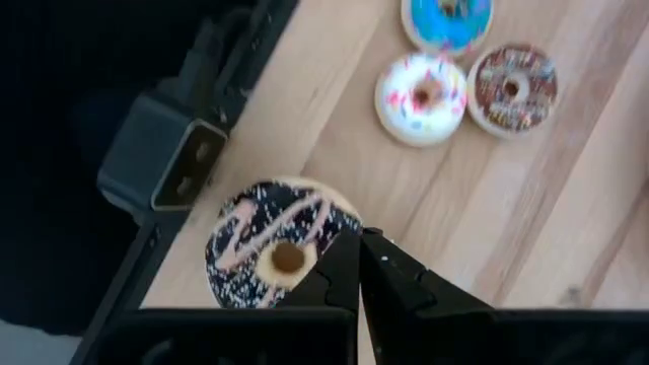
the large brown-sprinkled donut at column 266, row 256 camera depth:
6 in
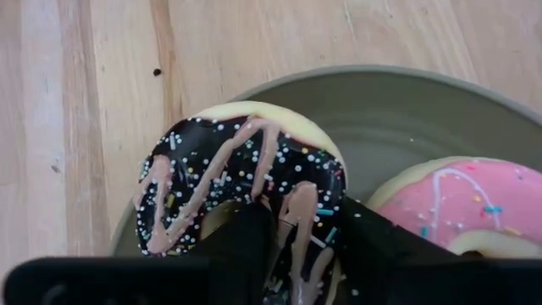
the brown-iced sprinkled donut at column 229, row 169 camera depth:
3 in
